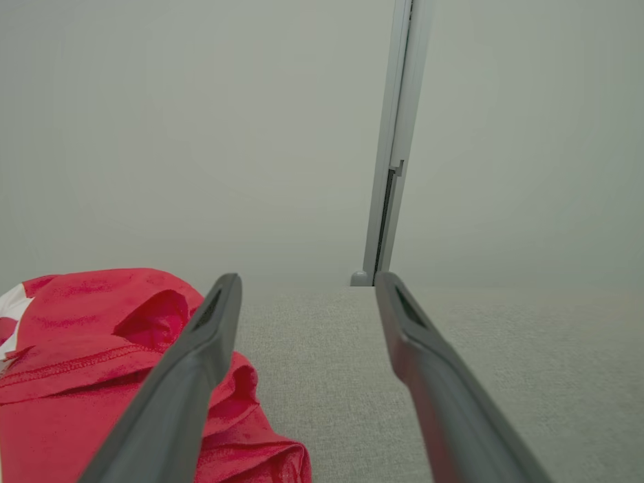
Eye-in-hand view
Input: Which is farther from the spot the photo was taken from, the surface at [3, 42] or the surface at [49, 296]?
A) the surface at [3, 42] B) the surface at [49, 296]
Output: A
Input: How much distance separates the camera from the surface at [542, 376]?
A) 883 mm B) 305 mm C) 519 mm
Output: B
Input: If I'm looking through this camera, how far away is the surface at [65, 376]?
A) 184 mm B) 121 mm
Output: A
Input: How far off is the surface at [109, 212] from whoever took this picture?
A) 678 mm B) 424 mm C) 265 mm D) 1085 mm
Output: A
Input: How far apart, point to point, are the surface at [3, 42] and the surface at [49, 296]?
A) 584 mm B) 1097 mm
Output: A
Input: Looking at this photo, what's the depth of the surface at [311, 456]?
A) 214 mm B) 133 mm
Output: A
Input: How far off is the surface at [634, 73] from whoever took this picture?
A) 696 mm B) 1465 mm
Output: A
